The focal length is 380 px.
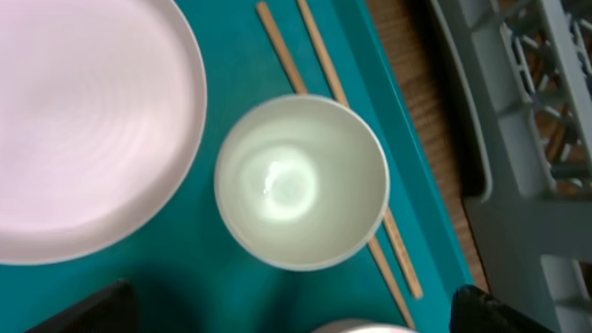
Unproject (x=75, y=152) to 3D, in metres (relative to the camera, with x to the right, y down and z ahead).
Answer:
(-0.135, -0.009, 0.230)

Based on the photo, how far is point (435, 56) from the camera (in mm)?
273

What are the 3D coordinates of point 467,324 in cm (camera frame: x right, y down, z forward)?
(4.0, 3.7, 8.7)

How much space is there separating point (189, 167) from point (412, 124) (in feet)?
0.483

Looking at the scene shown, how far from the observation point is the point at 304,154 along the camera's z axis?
0.191 m

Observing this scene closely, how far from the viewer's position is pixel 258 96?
0.250 metres

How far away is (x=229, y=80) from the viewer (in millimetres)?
248

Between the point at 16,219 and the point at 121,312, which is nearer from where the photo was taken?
the point at 121,312

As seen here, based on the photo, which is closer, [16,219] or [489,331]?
[489,331]

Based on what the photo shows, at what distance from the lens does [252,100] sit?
0.818ft

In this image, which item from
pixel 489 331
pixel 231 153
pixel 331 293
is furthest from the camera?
pixel 331 293

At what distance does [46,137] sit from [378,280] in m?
0.232

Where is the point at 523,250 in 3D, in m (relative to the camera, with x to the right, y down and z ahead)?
(0.144, 0.053, 0.235)

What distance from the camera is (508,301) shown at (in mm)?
259

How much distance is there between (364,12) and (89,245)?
0.737 feet

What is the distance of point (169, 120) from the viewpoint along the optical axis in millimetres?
239

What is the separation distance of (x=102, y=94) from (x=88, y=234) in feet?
0.282

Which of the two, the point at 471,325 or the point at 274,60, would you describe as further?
the point at 274,60

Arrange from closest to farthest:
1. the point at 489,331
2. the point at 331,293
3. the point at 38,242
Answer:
the point at 489,331
the point at 38,242
the point at 331,293

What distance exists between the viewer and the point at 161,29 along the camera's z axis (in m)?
0.238

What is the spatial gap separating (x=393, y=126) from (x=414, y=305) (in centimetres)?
12.6

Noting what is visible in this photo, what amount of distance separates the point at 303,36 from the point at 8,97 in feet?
0.615

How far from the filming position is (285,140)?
184 mm
